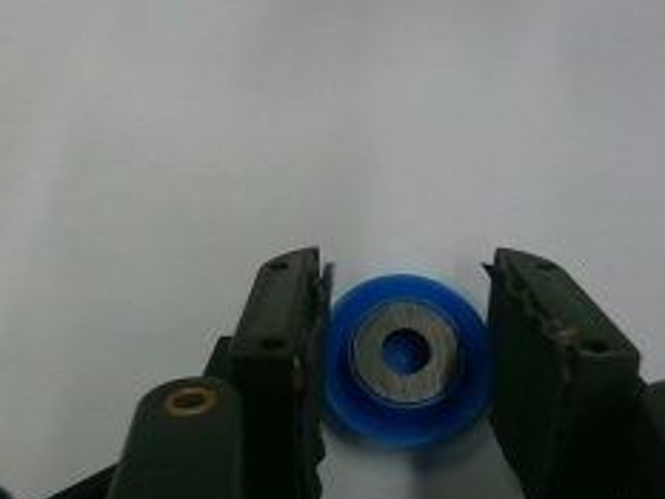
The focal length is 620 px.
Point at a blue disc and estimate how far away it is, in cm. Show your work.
Position in the image: (426, 420)
Edges: (408, 275), (408, 443)
Apparent size = 443 - 275 = 168 px
Actual size ~ 2.7 cm
Distance from the camera = focal length * actual size / apparent size = 620 * 2.7 / 168 = 10.0 cm
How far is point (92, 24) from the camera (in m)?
0.14
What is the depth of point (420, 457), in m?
0.10
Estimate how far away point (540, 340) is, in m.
0.07
